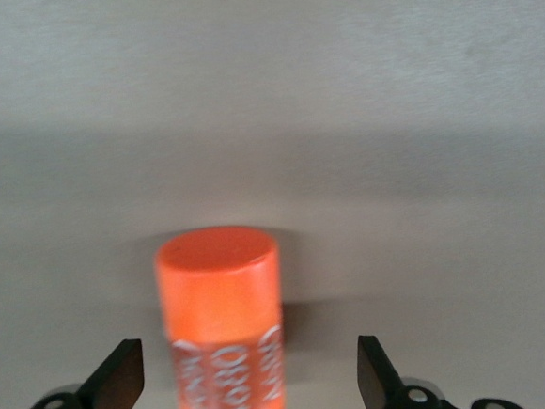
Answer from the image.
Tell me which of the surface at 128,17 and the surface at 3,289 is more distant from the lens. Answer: The surface at 3,289.
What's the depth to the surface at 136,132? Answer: 14.9 centimetres.
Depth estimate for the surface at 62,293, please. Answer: 16.6 centimetres.
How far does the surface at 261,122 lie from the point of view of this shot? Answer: 15.1 centimetres.
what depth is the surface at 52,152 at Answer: 14.8 centimetres.
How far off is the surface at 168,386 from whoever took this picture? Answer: 18.4 centimetres.
